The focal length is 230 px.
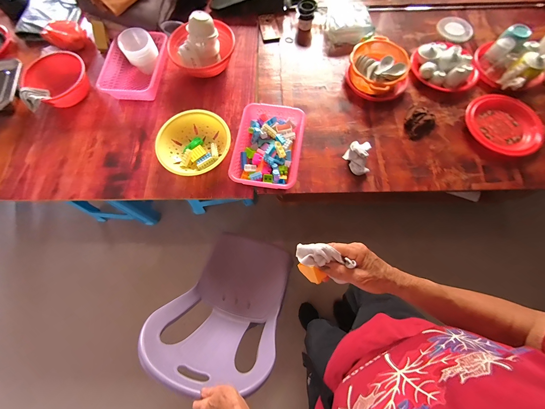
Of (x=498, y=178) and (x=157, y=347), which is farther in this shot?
(x=498, y=178)

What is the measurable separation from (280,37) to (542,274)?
77.34 inches

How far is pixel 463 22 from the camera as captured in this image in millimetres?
1007

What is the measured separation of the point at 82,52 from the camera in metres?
1.03

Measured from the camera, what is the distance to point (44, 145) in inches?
35.00

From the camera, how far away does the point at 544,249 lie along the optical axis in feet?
4.43

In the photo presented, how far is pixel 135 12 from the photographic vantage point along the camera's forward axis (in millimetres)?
924

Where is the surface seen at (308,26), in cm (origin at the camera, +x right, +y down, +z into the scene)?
(15.5, -77.0, 101.1)

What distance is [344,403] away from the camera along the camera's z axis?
0.925ft

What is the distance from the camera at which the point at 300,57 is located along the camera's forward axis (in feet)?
3.29

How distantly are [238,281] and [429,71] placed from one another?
1.09 meters

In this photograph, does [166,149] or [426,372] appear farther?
[166,149]

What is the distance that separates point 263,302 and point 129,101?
3.107 ft

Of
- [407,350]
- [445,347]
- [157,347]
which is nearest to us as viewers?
[445,347]

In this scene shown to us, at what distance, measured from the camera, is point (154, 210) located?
1259 millimetres

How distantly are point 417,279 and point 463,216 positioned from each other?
1.45 metres

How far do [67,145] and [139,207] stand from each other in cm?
38.8

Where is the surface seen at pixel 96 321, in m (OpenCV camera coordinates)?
(-1.034, 0.691, 1.374)

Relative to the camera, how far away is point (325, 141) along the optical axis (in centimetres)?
85.8

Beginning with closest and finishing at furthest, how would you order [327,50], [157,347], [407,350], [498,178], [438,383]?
[438,383] → [407,350] → [157,347] → [498,178] → [327,50]

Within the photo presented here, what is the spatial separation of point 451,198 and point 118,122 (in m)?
1.74

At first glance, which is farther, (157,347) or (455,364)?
(157,347)

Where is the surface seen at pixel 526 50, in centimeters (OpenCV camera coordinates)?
(93.0, -56.4, 85.4)
